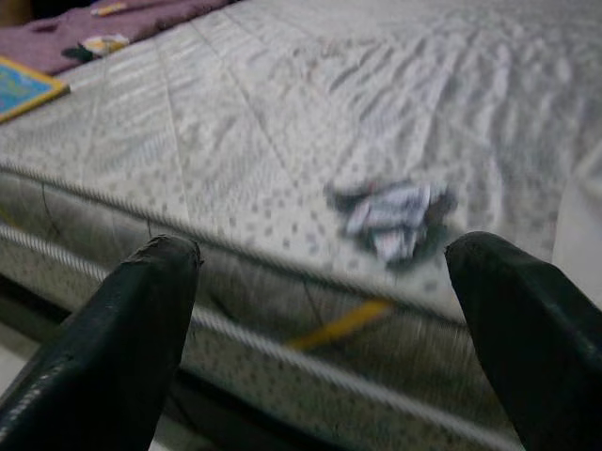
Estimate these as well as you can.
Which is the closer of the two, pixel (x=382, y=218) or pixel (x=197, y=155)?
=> Pixel (x=382, y=218)
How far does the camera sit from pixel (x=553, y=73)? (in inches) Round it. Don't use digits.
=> Twenty inches
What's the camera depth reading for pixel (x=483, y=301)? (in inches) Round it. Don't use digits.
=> Three inches
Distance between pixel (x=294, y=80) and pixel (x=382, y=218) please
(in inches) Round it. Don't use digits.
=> Fourteen inches
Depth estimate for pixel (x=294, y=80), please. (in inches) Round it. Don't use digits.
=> Twenty-two inches
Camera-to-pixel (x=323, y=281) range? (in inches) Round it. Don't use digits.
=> Eleven inches
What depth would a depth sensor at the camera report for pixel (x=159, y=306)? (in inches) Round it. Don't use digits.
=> Three inches
